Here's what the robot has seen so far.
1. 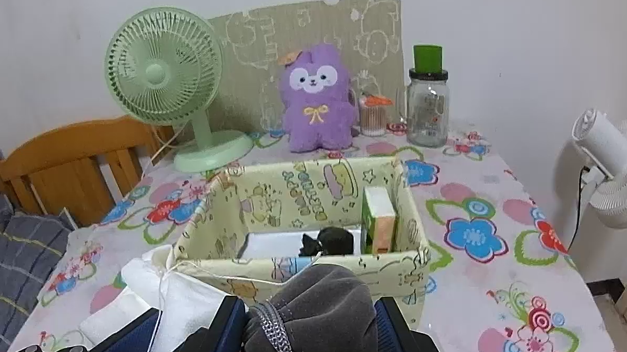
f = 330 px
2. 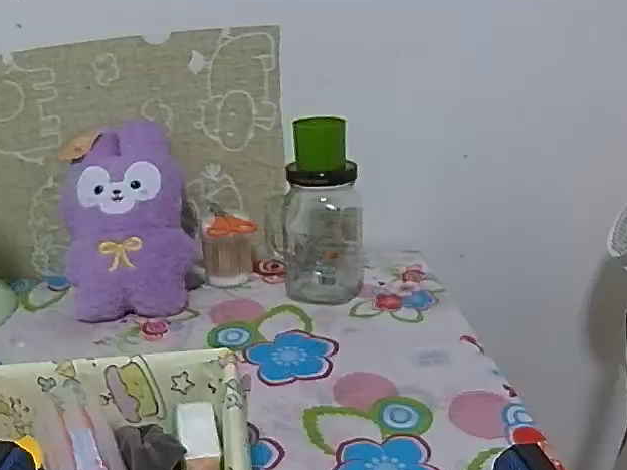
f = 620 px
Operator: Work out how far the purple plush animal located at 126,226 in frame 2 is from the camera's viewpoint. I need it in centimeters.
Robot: 62.5
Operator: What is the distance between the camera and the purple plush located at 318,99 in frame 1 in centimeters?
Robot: 56.1
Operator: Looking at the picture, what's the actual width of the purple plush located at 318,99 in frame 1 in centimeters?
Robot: 12.8
